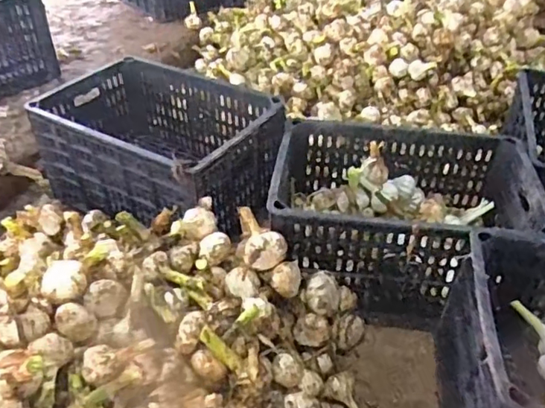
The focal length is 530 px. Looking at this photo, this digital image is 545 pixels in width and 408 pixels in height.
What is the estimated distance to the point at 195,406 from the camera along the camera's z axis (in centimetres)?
65.3

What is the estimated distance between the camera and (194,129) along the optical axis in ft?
3.742

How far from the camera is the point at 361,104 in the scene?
1.236m

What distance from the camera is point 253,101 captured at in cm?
99.1

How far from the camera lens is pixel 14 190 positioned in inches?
40.46

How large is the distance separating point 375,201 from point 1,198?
700 millimetres

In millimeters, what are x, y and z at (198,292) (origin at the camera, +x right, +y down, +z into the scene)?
(-106, 127, 764)

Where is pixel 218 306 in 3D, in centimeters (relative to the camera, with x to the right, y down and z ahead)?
(-7.5, 14.2, 74.0)

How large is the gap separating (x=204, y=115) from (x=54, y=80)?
0.396 meters

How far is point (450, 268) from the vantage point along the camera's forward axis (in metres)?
0.806

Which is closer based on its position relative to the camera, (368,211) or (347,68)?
(368,211)

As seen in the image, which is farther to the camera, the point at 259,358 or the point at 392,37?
the point at 392,37

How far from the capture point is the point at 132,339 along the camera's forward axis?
27.72 inches

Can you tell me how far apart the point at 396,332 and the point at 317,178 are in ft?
1.041

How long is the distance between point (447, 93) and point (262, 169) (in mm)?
490

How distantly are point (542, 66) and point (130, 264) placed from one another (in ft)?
3.483

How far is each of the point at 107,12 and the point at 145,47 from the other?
0.279 meters

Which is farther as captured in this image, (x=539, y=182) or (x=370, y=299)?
(x=370, y=299)

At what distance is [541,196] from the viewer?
0.787 m

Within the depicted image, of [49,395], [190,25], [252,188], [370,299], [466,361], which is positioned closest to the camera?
[49,395]

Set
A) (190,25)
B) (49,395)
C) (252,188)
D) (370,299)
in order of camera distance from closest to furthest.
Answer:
(49,395)
(370,299)
(252,188)
(190,25)

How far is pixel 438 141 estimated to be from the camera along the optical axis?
93.6cm

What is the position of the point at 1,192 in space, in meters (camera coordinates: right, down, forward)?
(-0.513, -0.022, 1.010)
